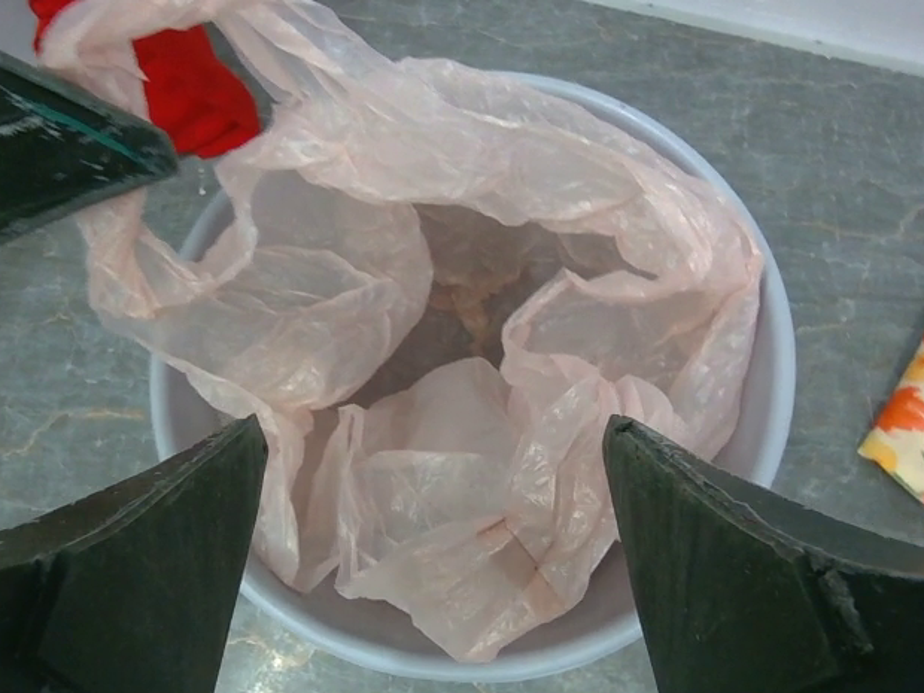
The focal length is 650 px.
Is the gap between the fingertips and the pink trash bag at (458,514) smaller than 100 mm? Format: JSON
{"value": true}

